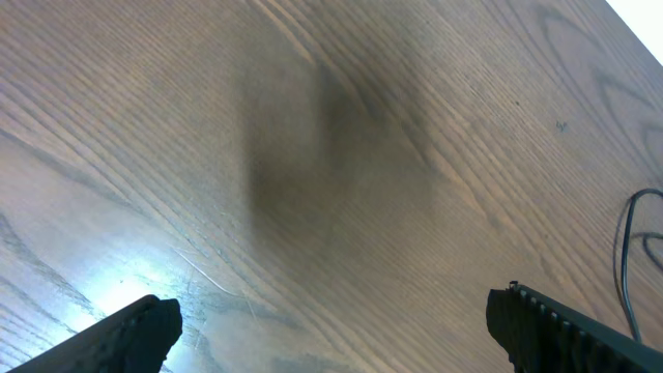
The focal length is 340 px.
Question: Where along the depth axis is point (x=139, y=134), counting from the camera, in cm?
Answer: approximately 25cm

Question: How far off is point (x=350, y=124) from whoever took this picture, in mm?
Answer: approximately 301mm

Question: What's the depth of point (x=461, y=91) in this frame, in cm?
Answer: approximately 34cm

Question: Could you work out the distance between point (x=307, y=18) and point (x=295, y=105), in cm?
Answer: approximately 8cm

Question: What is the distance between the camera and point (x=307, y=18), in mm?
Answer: approximately 298mm

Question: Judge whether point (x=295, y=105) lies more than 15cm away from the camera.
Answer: yep

